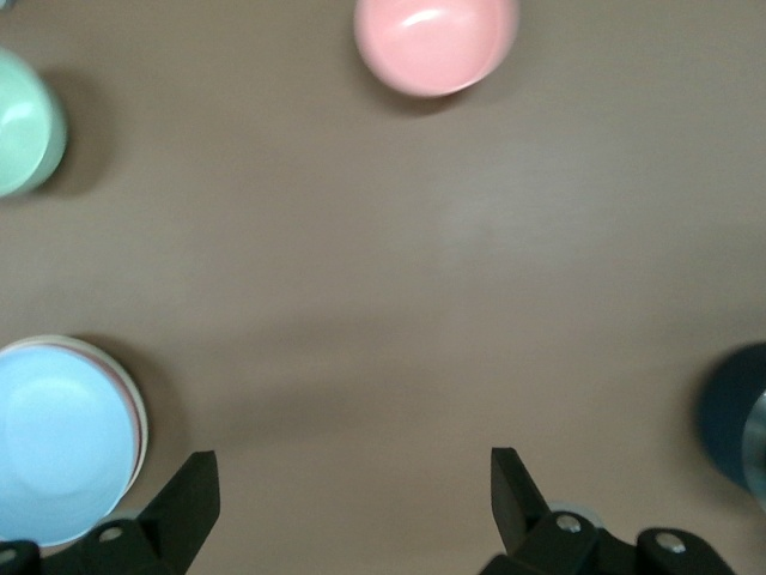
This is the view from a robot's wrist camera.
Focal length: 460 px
Operator: How much lateral travel brings the tool tip in line with the pink plate at 429,48?
Robot: Right 5.7cm
Operator: up/down in my cam frame to face the pink plate at 429,48
Robot: Up
Operator: Compute the depth of the pink plate at 429,48 in camera coordinates.
Robot: ~45.7cm
